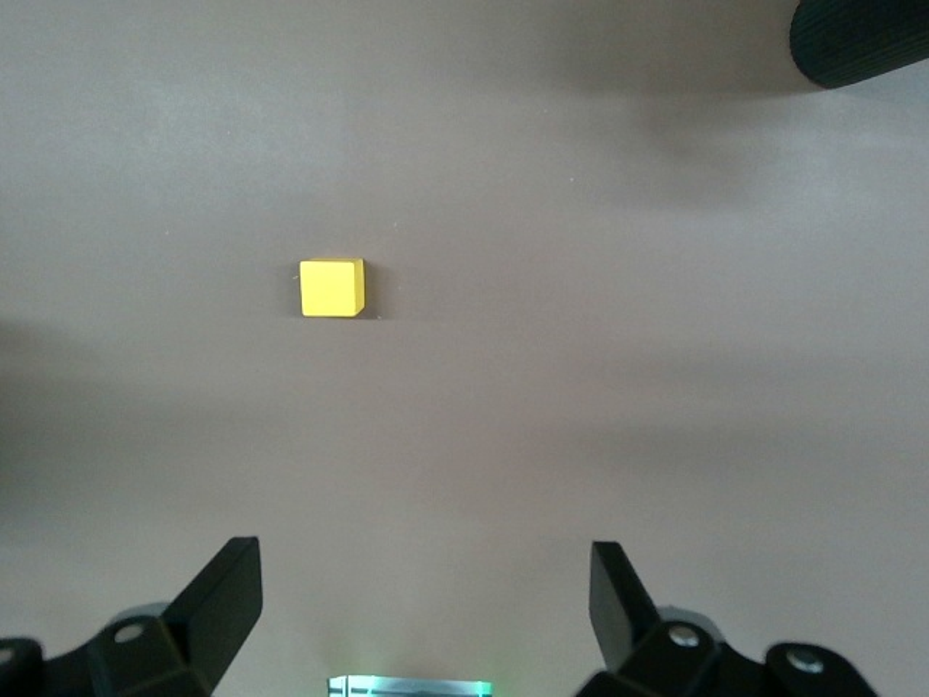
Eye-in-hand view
<question>You're looking through the wrist camera. How would you move to aim straight at the yellow block?</question>
<answer>Move 4.3 inches to the left and 3.2 inches up to align with the yellow block.</answer>
<question>If the end effector travels 6 inches straight along where it's pointed, does it stop short of the yellow block? (Y/N)</question>
<answer>Y</answer>
